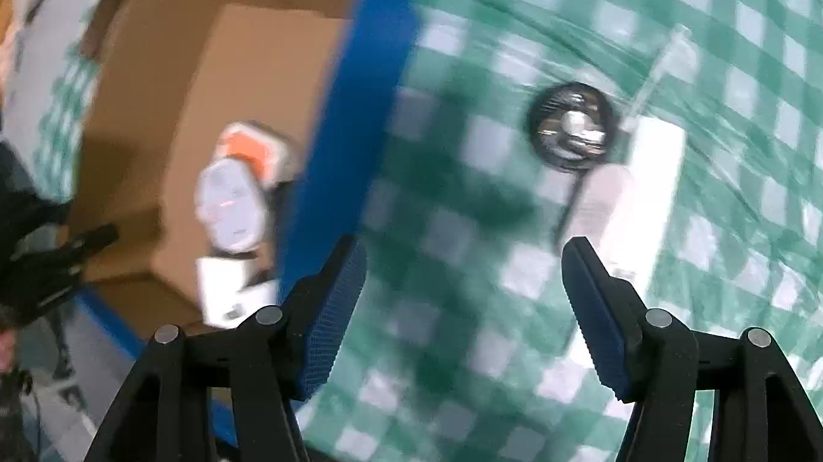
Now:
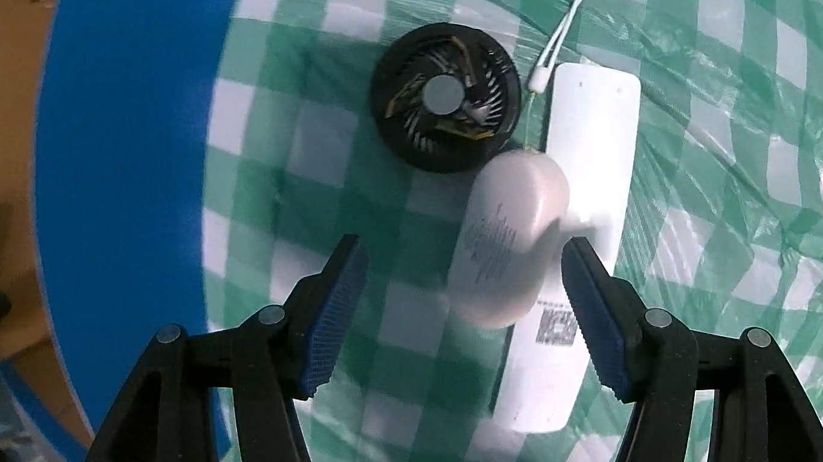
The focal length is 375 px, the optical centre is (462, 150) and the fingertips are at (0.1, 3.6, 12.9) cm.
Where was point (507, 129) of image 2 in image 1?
[606, 150]
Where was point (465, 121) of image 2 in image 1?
[584, 141]
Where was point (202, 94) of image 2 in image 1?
[395, 95]
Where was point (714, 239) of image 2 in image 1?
[723, 240]
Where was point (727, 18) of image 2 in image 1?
[744, 97]
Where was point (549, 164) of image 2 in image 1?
[630, 173]
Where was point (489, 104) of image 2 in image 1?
[600, 133]
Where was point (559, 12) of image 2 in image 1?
[640, 84]
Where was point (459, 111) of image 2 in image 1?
[582, 134]
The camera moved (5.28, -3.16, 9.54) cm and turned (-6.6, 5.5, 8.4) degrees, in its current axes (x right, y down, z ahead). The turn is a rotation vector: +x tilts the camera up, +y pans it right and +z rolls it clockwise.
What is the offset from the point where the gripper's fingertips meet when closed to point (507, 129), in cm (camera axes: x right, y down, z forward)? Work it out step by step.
In image 1: (606, 150)
Lens distortion: too large to triangulate
Depth by eye ≈ 14.0 cm
Right of the camera = (x − centre x) × depth ÷ focal length = (507 − 462) × 14.0 ÷ 375 = 1.7 cm
Down from the camera = (y − centre y) × depth ÷ focal length = (129 − 150) × 14.0 ÷ 375 = -0.8 cm
Offset = (right, down, depth) − fingertips = (1.7, -0.8, 14.0) − (0.1, 3.6, 12.9) = (1.6, -4.4, 1.1) cm
If I closed now, would that point be between the fingertips? no
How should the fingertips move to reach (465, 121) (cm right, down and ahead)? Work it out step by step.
In image 1: (584, 141)
Lens distortion: too large to triangulate
Depth by eye ≈ 13.8 cm
Right of the camera = (x − centre x) × depth ÷ focal length = (465 − 462) × 13.8 ÷ 375 = 0.1 cm
Down from the camera = (y − centre y) × depth ÷ focal length = (121 − 150) × 13.8 ÷ 375 = -1.1 cm
Offset = (right, down, depth) − fingertips = (0.1, -1.1, 13.8) − (0.1, 3.6, 12.9) = (0.0, -4.7, 0.9) cm
If I closed now, would that point be between the fingertips? no
